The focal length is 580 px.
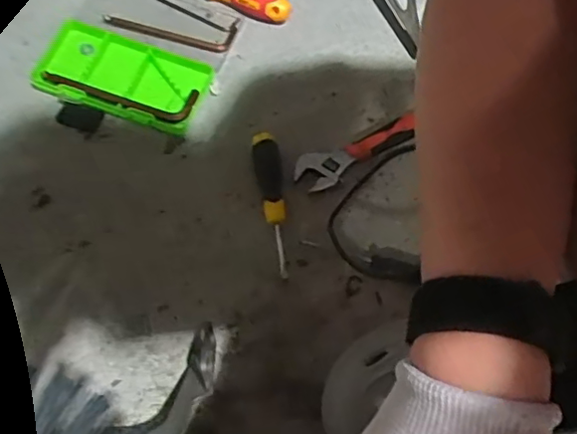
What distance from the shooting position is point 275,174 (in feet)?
2.038

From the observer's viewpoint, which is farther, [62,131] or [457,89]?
[62,131]

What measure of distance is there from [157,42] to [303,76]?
177mm

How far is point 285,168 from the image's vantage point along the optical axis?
2.049 ft

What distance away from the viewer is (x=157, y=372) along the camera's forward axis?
0.530 meters

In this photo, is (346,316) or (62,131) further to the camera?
(62,131)

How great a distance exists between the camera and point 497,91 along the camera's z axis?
0.805 ft

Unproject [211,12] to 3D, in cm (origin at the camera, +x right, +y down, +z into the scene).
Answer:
(-9.6, -25.5, 71.9)

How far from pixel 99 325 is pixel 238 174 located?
208 mm

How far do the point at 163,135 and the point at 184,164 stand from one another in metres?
0.042

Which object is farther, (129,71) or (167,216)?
(129,71)

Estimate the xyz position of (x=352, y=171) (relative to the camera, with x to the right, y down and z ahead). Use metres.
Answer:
(0.070, -0.050, 0.632)

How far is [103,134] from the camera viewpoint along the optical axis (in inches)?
24.85

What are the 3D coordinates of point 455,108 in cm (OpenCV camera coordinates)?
(7.3, -4.8, 25.3)

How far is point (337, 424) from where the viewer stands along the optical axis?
47.6 centimetres

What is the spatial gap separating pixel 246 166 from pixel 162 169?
0.295 feet

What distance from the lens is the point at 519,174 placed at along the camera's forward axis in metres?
0.233

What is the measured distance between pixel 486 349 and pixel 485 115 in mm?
98

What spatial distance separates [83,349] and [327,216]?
10.74 inches

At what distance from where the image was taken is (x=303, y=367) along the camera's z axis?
542 millimetres

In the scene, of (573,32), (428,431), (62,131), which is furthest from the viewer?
(62,131)

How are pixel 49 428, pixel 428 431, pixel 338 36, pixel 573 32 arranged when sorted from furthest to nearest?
pixel 338 36
pixel 49 428
pixel 573 32
pixel 428 431

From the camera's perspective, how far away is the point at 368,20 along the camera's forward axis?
74.2cm
